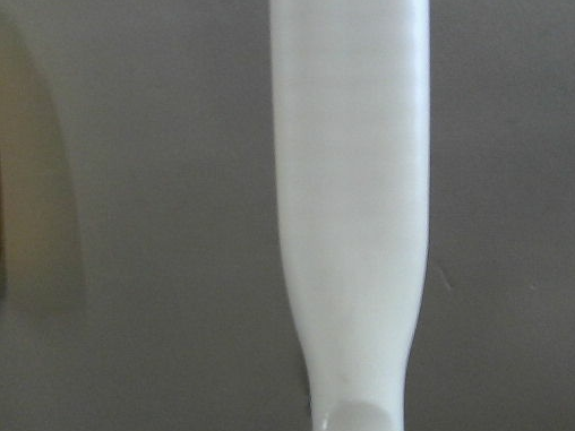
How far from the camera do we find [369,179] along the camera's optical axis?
0.340 ft

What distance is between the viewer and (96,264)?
1.090 feet

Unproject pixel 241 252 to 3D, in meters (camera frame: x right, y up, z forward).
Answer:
(-0.027, -0.022, 0.313)

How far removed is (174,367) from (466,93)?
236mm

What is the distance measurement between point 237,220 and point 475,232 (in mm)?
136

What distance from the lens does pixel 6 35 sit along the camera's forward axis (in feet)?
1.087

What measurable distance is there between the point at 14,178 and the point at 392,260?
0.305 meters

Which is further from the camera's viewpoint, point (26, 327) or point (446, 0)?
point (26, 327)

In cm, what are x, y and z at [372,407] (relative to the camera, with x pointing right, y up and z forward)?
(1.8, -4.0, 10.8)

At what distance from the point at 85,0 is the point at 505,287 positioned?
0.975 feet

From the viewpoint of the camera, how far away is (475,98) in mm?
278

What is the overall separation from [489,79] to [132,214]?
0.724ft

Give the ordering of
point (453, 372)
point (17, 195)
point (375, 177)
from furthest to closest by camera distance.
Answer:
point (17, 195), point (453, 372), point (375, 177)

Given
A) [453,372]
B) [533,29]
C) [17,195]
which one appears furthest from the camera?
[17,195]

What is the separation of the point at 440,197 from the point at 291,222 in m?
0.196

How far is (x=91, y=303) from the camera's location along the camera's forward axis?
13.19 inches

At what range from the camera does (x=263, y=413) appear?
318 millimetres

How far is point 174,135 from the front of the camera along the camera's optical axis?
0.315m

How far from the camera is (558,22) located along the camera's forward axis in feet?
0.877

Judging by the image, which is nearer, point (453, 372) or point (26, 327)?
point (453, 372)

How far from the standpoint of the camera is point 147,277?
0.326 meters

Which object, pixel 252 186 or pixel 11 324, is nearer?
pixel 252 186

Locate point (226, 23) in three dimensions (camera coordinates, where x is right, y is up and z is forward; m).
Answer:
(-0.035, 0.111, 0.304)
